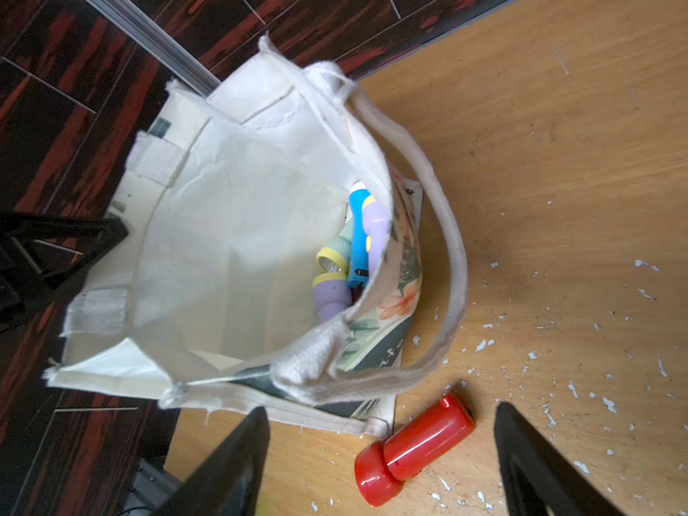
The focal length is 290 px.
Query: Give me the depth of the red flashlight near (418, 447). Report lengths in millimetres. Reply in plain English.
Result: The red flashlight near (418, 447) sits 256 millimetres from the camera.
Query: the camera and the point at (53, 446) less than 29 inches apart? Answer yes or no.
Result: Yes.
